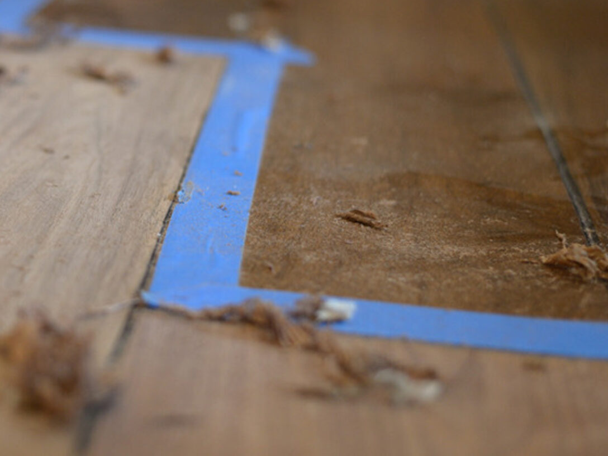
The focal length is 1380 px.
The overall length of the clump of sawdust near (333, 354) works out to 0.091 metres.
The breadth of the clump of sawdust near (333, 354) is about 0.032 metres.
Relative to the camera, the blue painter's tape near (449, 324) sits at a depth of 0.469 metres.
